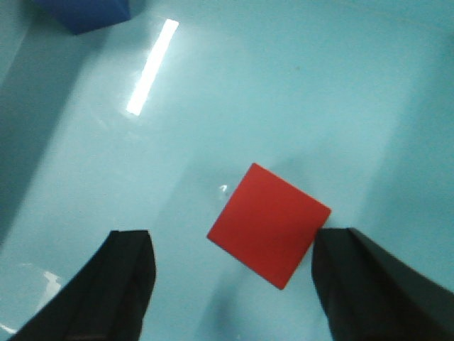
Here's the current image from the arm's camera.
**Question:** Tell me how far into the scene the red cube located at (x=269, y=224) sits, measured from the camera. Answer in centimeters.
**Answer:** Depth: 13.4 centimeters.

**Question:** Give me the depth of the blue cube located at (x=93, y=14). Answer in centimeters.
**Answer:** It's 19.2 centimeters away.

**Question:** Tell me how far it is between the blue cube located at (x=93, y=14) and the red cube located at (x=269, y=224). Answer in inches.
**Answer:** Best guess: 5.8 inches.

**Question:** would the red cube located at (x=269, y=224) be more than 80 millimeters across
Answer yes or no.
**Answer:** No

